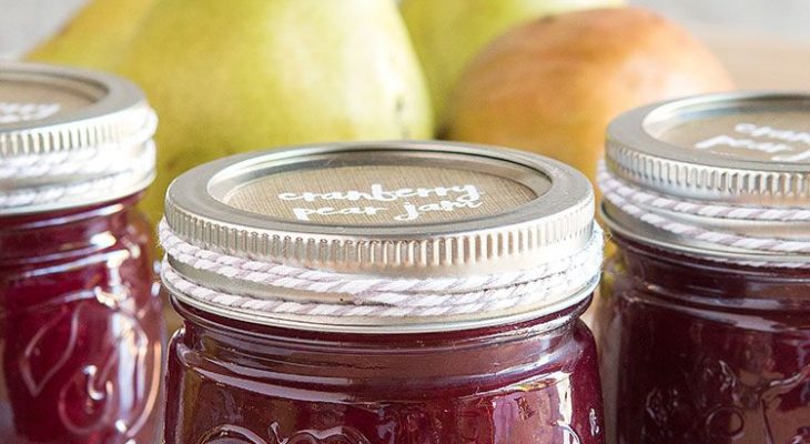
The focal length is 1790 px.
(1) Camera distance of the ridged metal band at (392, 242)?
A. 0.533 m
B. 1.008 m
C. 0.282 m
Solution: C
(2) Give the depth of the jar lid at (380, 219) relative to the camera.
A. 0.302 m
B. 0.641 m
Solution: A
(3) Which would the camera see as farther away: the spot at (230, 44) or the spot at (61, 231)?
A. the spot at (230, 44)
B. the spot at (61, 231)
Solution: A
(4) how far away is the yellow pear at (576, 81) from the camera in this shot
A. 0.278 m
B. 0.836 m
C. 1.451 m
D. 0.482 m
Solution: D
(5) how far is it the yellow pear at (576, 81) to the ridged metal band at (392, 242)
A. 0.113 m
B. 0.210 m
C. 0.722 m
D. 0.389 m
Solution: B
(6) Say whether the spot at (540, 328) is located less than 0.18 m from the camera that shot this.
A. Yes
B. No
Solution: B
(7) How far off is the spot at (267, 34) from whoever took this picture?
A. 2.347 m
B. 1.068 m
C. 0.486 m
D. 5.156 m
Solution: C
